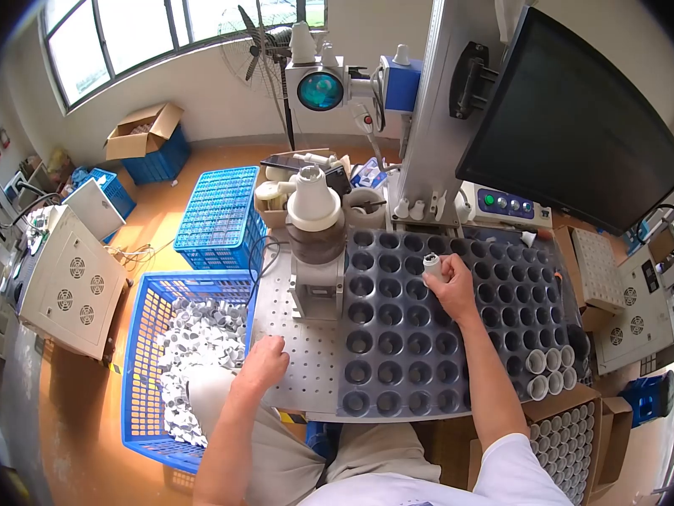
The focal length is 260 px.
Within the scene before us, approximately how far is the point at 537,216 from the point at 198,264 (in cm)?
162.9

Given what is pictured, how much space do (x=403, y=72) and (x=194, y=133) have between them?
2273 millimetres

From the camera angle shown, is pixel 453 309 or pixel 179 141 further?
pixel 179 141

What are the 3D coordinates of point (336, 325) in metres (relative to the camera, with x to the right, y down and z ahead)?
(-0.002, 0.141, 0.497)

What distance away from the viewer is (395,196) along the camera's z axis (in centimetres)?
60.2

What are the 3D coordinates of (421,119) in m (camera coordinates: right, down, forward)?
(0.145, -0.237, 0.395)

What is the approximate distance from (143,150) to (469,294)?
232.8 centimetres

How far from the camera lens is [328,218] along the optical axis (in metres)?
0.297

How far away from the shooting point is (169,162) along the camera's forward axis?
1.892 meters

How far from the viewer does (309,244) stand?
1.067 ft

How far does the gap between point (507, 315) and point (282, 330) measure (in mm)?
470

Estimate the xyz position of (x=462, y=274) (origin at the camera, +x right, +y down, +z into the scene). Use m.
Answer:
(0.218, 0.036, 0.413)

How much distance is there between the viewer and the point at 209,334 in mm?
1080

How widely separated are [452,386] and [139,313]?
4.014 feet

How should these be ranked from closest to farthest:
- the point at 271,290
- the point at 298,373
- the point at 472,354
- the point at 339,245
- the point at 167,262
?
1. the point at 339,245
2. the point at 472,354
3. the point at 298,373
4. the point at 271,290
5. the point at 167,262

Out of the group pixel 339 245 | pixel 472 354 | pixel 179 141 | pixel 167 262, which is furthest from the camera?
pixel 179 141

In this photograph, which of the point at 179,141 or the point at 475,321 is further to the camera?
the point at 179,141

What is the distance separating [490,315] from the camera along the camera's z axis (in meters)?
0.451

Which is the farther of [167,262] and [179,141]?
[179,141]

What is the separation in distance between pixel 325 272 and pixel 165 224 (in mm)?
2013

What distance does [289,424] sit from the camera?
100.7cm

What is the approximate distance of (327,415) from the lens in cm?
42.6

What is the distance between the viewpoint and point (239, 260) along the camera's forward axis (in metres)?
1.286
